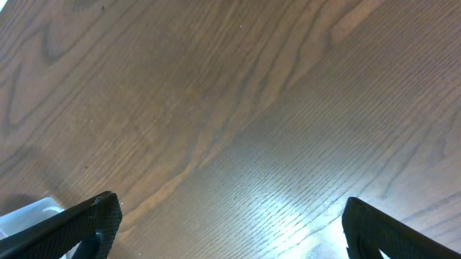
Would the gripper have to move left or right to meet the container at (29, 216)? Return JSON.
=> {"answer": "left"}
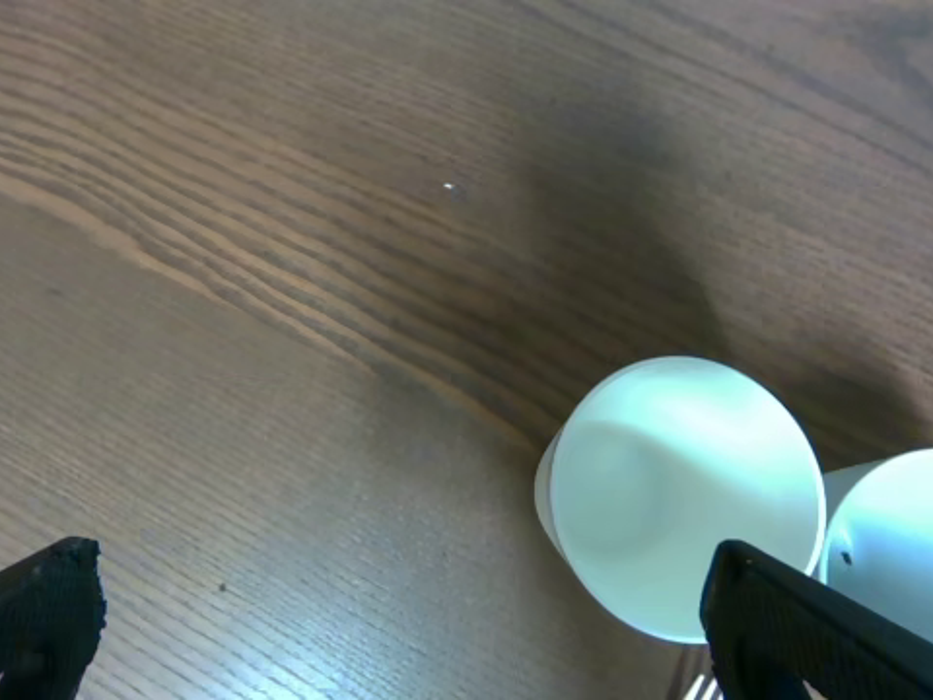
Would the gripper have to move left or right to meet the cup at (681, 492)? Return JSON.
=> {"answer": "right"}
